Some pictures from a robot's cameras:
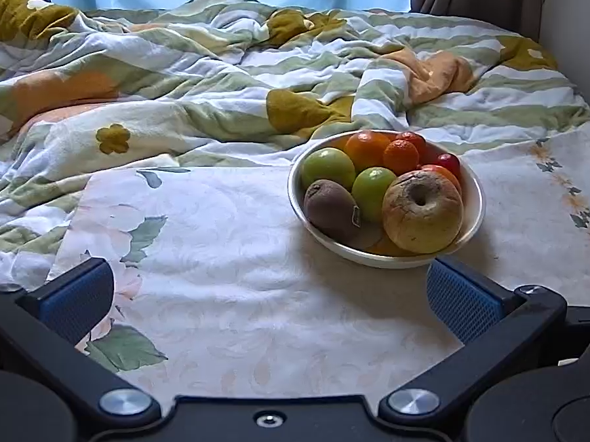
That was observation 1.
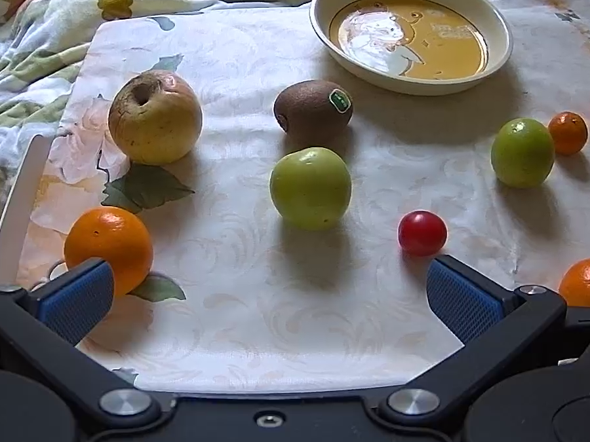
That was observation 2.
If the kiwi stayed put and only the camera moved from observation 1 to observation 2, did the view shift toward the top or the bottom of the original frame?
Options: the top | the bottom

the bottom

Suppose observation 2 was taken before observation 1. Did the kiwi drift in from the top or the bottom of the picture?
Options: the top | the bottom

the top

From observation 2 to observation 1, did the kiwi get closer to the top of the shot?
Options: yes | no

no

